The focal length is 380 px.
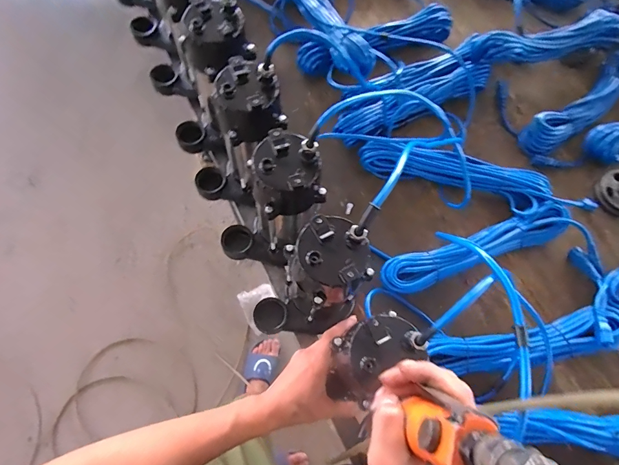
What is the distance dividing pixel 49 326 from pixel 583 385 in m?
2.080

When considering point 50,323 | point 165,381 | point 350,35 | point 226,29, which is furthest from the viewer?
point 50,323

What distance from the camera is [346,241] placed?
44.0 cm

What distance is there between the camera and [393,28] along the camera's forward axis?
0.836 m

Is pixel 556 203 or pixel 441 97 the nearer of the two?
pixel 556 203

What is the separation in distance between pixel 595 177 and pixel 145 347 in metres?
1.422

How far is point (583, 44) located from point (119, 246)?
159.5cm

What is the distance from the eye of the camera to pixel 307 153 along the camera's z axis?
1.550ft

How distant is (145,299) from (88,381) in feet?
1.348

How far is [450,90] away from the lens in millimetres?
769

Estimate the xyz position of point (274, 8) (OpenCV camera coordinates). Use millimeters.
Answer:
(-79, -494, 857)

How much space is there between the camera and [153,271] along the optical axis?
5.188 ft

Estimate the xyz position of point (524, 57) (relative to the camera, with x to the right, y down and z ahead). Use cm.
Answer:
(42.8, -34.6, 76.6)

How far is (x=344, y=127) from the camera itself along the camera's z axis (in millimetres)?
715

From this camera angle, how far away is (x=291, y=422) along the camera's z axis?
45.5cm

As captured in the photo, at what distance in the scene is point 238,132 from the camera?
0.531 meters

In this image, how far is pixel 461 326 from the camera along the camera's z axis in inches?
25.80

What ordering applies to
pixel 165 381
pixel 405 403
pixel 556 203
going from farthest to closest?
pixel 165 381 → pixel 556 203 → pixel 405 403

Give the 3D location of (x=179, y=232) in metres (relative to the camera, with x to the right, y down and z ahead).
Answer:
(-0.533, 0.003, 1.546)

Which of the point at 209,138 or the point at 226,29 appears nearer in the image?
the point at 226,29

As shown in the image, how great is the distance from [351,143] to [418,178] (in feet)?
0.477

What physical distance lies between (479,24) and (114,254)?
4.843 feet
